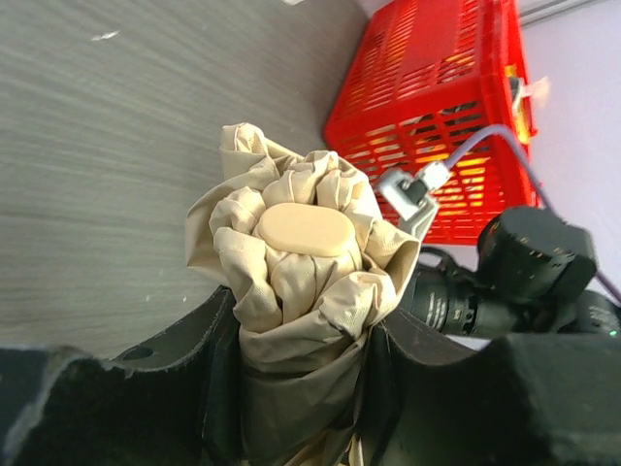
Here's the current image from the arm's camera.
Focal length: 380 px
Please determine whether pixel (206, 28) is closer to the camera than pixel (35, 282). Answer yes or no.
no
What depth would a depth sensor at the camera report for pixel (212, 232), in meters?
0.117 m
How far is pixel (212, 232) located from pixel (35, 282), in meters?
0.183 m
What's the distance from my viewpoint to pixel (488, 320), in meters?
0.304 m
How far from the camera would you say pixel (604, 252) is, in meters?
0.665 m
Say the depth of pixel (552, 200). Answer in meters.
0.725 m
